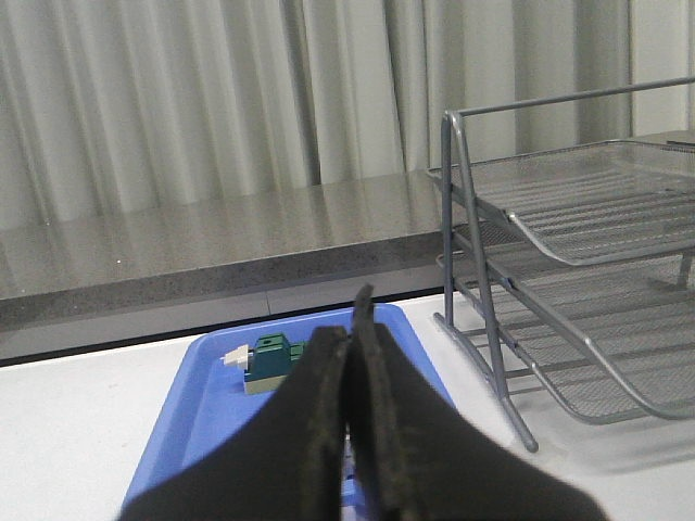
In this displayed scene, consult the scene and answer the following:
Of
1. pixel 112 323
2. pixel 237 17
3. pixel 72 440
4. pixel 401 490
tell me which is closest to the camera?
pixel 401 490

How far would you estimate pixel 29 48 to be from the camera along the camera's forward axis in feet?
3.65

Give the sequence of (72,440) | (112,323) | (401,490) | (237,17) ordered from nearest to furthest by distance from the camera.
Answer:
(401,490) < (72,440) < (112,323) < (237,17)

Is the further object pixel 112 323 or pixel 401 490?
pixel 112 323

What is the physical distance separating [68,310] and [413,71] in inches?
33.79

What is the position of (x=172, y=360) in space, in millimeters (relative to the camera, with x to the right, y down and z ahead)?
(-217, 153, 659)

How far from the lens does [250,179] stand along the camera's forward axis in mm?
1235

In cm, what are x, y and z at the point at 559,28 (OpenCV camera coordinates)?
(47.8, -47.0, 121.4)

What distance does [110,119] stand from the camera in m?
1.17

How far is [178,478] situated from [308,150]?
3.974 ft

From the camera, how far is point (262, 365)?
552mm

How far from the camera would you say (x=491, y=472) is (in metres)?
0.07

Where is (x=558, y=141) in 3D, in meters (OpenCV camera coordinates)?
(0.512, -0.231, 1.304)

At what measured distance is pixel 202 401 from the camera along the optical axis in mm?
555

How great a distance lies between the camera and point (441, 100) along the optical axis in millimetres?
1233

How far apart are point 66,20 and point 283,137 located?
19.82 inches

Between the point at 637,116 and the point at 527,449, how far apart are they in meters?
1.11

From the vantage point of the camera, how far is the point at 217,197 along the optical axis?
126.8 centimetres

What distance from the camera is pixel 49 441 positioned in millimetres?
529

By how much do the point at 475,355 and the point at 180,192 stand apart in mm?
883

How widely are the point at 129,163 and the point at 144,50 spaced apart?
0.25 metres

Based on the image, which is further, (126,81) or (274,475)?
(126,81)

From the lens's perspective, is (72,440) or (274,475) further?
(72,440)
